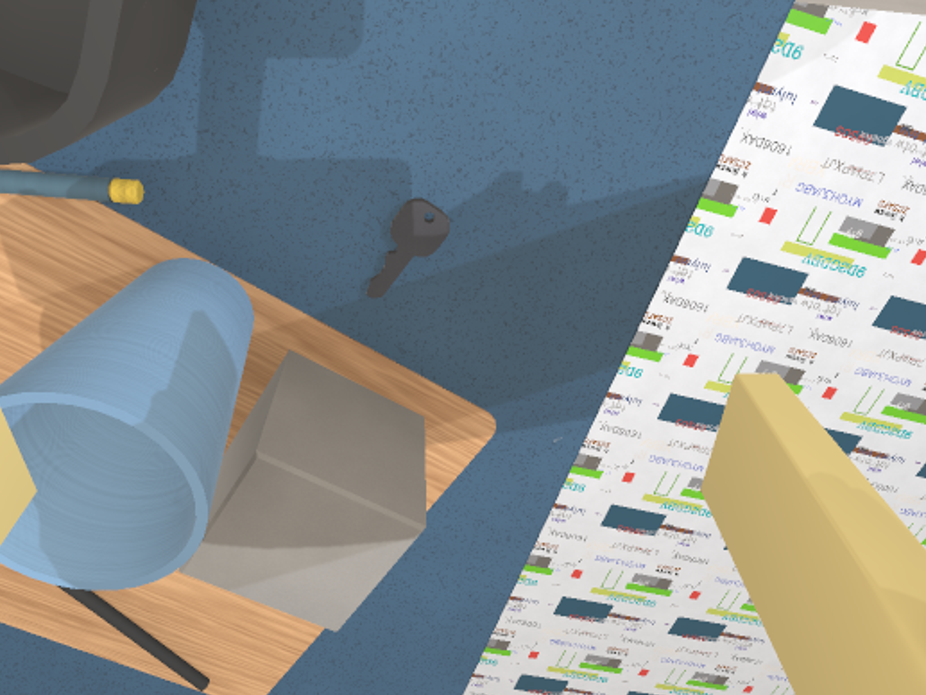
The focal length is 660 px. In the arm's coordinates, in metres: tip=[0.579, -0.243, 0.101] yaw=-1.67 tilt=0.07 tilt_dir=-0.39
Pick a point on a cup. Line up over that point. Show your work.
Cup: at (104, 464)
Going straight down, the gripper lands at: (394, 166)
Error right in the image ~ -0.092 m
Error up in the image ~ -0.078 m
Image right, in the arm's axes = (cos(yaw), sin(yaw)) = (cos(-1.67), sin(-1.67)) = (-0.099, -0.995)
Image up, in the arm's axes = (-sin(yaw), cos(yaw)) = (0.995, -0.099)
Move = error right * image right + error up * image up = -0.092 * (-0.099, -0.995) + (-0.078) * (0.995, -0.099) = (-0.069, 0.099) m
Goal = tip + move = (0.579, -0.243) + (-0.069, 0.099) = (0.510, -0.144) m
Distance to move = sqrt((-0.069)**2 + 0.099**2) = 0.121 m
Lined up before the move (within 0.02 m)? 0.121 >= 0.02, so no
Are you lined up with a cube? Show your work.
Cube: at (314, 497)
Going straight down, the gripper lands at: (394, 166)
Error right in the image ~ -0.027 m
Error up in the image ~ -0.091 m
Image right, in the arm's axes = (cos(yaw), sin(yaw)) = (cos(-1.67), sin(-1.67)) = (-0.099, -0.995)
Image up, in the arm's axes = (-sin(yaw), cos(yaw)) = (0.995, -0.099)
Move = error right * image right + error up * image up = -0.027 * (-0.099, -0.995) + (-0.091) * (0.995, -0.099) = (-0.088, 0.036) m
Goal = tip + move = (0.579, -0.243) + (-0.088, 0.036) = (0.491, -0.207) m
Distance to move = sqrt((-0.088)**2 + 0.036**2) = 0.095 m
Lined up (within 0.02 m)? 0.095 >= 0.02, so no
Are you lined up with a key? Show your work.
Key: at (411, 240)
Going straight down, the gripper lands at: (394, 166)
Error right in the image ~ 0.005 m
Error up in the image ~ -0.027 m
Image right, in the arm's axes = (cos(yaw), sin(yaw)) = (cos(-1.67), sin(-1.67)) = (-0.099, -0.995)
Image up, in the arm's axes = (-sin(yaw), cos(yaw)) = (0.995, -0.099)
Move = error right * image right + error up * image up = 0.005 * (-0.099, -0.995) + (-0.027) * (0.995, -0.099) = (-0.027, -0.002) m
Goal = tip + move = (0.579, -0.243) + (-0.027, -0.002) = (0.552, -0.245) m
Distance to move = sqrt((-0.027)**2 + (-0.002)**2) = 0.027 m
Lined up (within 0.02 m)? 0.027 >= 0.02, so no
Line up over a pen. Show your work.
Pen: at (36, 183)
Going straight down, the gripper lands at: (394, 166)
Error right in the image ~ -0.119 m
Error up in the image ~ -0.003 m
Image right, in the arm's axes = (cos(yaw), sin(yaw)) = (cos(-1.67), sin(-1.67)) = (-0.099, -0.995)
Image up, in the arm's axes = (-sin(yaw), cos(yaw)) = (0.995, -0.099)
Move = error right * image right + error up * image up = -0.119 * (-0.099, -0.995) + (-0.003) * (0.995, -0.099) = (0.009, 0.119) m
Goal = tip + move = (0.579, -0.243) + (0.009, 0.119) = (0.588, -0.124) m
Distance to move = sqrt(0.009**2 + 0.119**2) = 0.119 m
Lined up before the move (within 0.02 m)? 0.119 >= 0.02, so no
